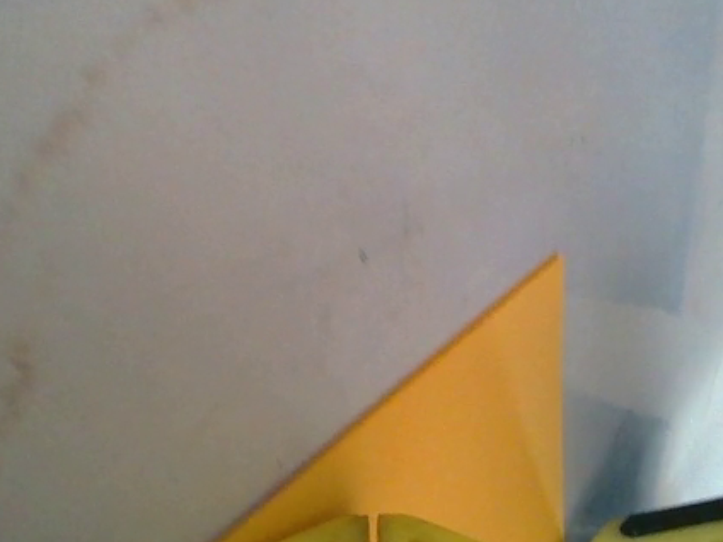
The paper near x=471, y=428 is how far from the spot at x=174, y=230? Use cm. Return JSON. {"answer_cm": 7.1}
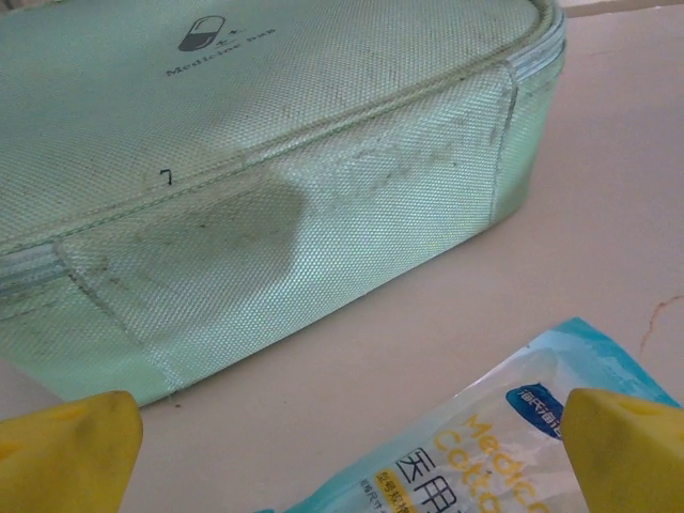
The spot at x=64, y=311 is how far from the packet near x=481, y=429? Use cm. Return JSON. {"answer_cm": 13.8}
